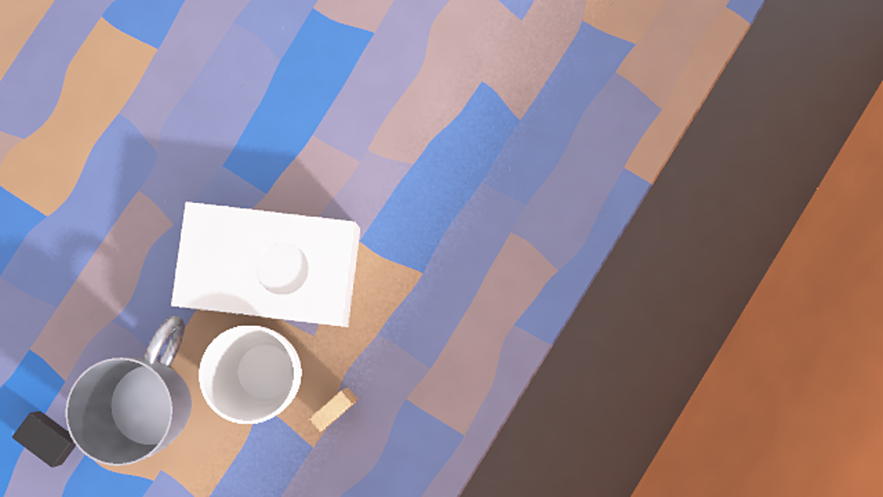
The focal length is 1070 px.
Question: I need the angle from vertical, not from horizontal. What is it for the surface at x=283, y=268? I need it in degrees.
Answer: 90

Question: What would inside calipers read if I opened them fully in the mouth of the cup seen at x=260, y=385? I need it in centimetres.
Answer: 6.9

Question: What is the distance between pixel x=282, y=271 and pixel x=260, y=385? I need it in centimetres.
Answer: 10.5

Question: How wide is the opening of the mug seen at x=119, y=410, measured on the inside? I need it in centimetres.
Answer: 7.6

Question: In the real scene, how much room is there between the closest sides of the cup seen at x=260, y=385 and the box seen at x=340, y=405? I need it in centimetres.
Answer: 1.9

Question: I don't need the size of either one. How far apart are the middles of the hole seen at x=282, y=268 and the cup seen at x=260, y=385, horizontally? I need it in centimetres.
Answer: 8.4

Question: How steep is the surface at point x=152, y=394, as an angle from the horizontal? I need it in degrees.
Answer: 0

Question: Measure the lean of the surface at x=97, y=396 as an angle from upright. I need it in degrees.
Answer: 6

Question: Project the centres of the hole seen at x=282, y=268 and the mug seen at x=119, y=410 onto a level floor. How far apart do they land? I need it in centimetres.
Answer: 15.8

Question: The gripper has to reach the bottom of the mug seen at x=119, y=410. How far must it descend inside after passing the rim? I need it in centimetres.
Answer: 8.4

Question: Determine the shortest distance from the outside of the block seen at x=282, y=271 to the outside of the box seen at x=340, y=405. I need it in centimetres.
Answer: 5.0

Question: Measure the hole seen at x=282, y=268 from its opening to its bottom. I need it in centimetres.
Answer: 0.6

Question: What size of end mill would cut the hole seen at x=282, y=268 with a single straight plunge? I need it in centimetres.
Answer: 4.1

